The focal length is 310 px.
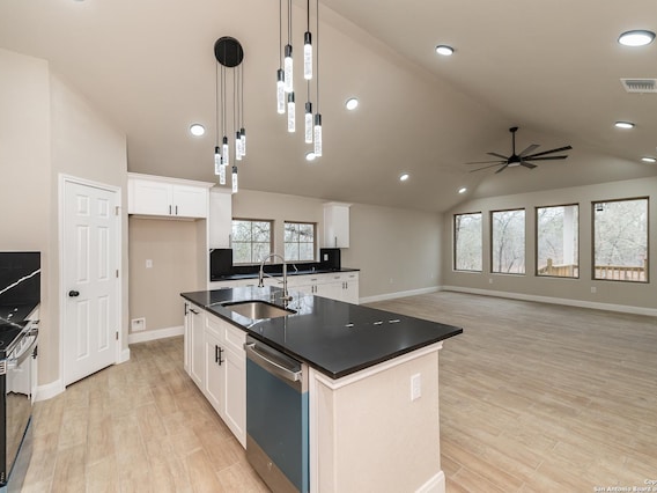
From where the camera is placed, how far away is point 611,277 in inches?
262

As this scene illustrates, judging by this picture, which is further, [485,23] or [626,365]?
[626,365]

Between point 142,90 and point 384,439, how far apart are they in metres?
3.86

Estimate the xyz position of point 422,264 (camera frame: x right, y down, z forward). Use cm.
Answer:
(269, 51, 894)

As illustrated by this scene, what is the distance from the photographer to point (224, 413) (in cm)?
228

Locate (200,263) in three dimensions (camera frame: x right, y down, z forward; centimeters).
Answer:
(-197, 26, 471)

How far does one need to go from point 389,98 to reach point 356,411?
13.4ft

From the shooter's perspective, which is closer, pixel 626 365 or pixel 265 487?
pixel 265 487

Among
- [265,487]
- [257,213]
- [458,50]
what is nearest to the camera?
[265,487]

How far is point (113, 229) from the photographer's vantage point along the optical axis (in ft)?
11.6

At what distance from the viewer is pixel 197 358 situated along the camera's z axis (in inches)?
113

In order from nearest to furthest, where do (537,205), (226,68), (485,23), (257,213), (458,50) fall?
(485,23), (458,50), (226,68), (257,213), (537,205)

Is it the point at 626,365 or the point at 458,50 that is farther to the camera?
the point at 626,365

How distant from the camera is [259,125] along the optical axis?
4130 millimetres

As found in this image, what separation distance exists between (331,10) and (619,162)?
6.51m

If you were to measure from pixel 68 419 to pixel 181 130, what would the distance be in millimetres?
3209

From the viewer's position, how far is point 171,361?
372 cm

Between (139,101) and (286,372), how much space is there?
11.3 feet

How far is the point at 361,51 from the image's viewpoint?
3.49m

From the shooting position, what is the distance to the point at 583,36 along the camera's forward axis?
203cm

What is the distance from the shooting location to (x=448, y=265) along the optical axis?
9.50 metres

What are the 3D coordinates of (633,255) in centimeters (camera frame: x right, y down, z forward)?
(617, 17, 640)

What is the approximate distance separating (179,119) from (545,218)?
8119 mm
